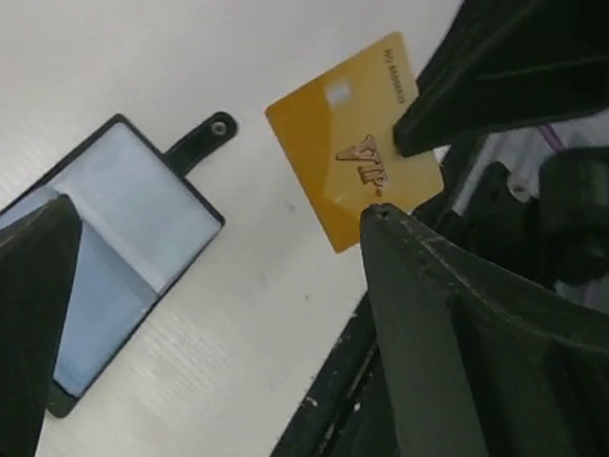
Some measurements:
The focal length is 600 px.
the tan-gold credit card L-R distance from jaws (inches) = right: 1.5
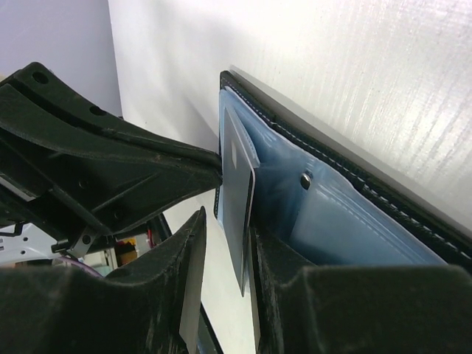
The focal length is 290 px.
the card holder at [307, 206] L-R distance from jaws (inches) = right: 1.2
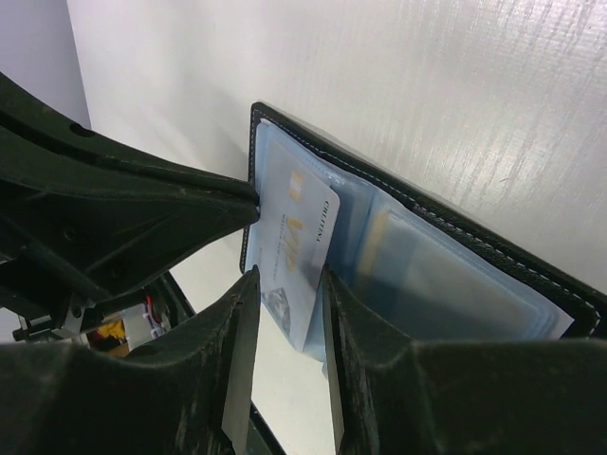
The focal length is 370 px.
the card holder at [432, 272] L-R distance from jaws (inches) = right: 1.8
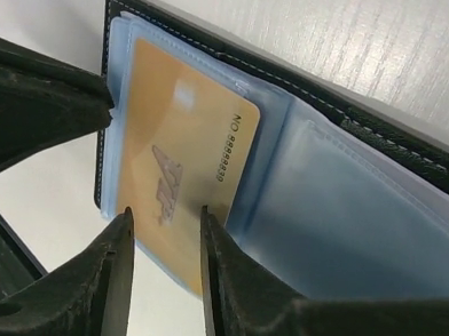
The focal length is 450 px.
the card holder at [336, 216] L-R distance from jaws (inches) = right: 1.8
